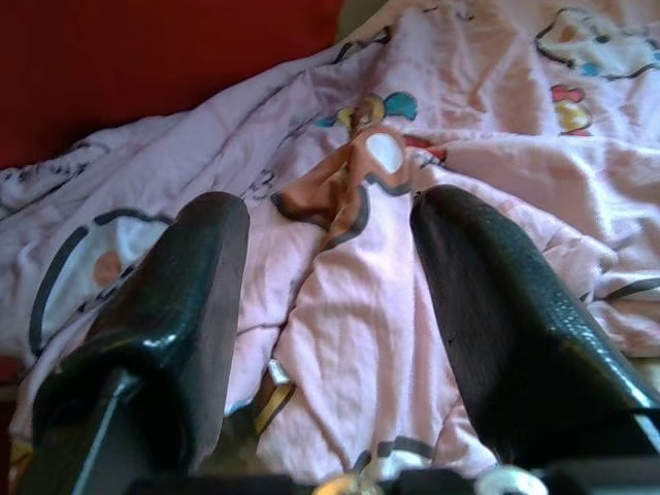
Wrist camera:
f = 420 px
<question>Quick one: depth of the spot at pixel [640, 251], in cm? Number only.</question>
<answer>36</answer>
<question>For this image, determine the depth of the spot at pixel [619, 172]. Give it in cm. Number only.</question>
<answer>39</answer>
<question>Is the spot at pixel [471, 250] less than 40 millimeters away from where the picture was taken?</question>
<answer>no</answer>
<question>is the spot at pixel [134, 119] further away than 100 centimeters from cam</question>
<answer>no</answer>
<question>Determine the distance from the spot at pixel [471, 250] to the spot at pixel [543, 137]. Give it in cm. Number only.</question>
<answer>41</answer>
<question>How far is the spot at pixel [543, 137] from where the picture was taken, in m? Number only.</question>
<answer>0.41</answer>
